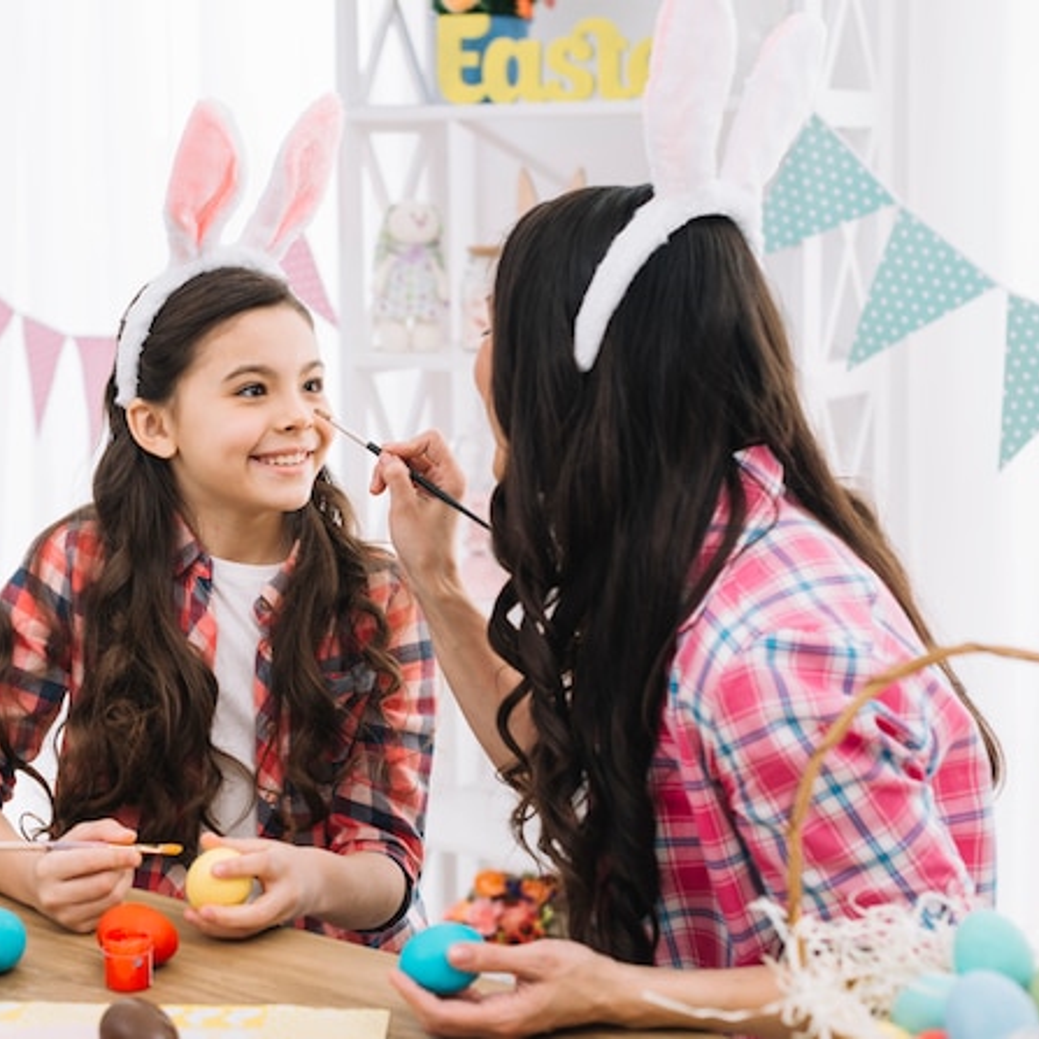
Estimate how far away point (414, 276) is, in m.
2.87
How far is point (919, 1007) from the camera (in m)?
1.02
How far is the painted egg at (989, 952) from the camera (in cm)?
102.7
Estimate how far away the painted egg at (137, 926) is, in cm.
140.8
